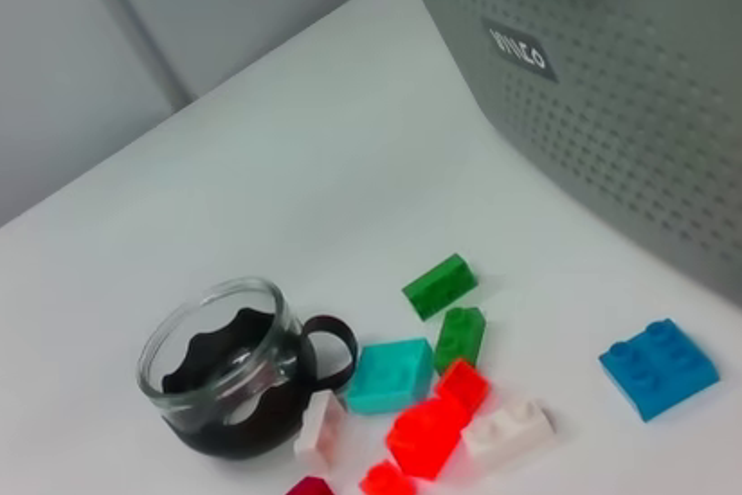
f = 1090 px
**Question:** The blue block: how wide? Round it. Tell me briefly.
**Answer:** Around 3cm across.

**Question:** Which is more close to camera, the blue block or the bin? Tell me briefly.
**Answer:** The nearer one is the bin.

